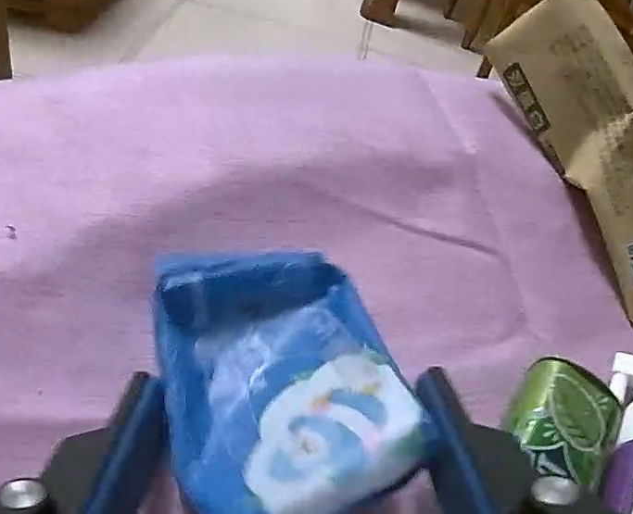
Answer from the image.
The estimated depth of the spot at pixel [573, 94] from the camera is 7.8 inches.
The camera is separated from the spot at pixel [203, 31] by 64.4 inches.
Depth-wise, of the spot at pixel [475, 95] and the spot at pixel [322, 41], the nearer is the spot at pixel [475, 95].
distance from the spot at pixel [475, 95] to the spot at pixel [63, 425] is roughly 7.8 inches
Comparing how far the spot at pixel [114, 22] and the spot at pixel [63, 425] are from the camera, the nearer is the spot at pixel [63, 425].
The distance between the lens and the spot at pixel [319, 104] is 8.1 inches.
